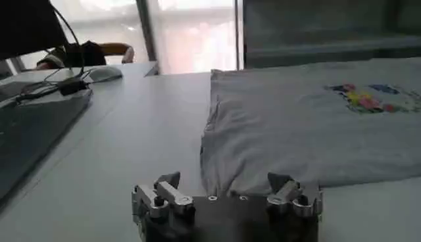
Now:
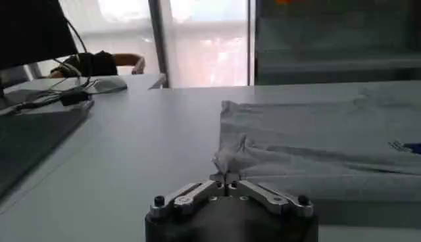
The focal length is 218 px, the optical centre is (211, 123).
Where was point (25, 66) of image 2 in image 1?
[7, 60]
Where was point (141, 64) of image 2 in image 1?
[130, 53]
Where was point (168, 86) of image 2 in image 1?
[158, 73]
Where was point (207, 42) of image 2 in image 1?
[195, 29]
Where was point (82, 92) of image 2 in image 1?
[80, 81]
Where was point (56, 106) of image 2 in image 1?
[56, 96]
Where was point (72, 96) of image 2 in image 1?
[69, 86]
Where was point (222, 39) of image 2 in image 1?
[209, 25]
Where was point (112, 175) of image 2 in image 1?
[123, 152]
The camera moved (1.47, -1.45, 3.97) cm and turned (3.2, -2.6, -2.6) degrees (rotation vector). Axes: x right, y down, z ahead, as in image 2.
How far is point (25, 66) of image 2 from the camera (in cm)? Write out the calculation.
Same point in image 1: (7, 60)
Lens distortion: small
Without the rotation = (7, 60) rotated by (-3.2, 2.6, 2.6) degrees = (30, 67)
Disparity in x = 30 − 25 = 5 px, too small to triangulate
Depth by eye ≈ 190.3 cm
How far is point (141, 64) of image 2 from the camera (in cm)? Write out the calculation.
Same point in image 1: (130, 53)
Lens distortion: small
Without the rotation = (130, 53) rotated by (-3.2, 2.6, 2.6) degrees = (145, 64)
Disparity in x = 145 − 141 = 4 px, too small to triangulate
Depth by eye ≈ 142.2 cm
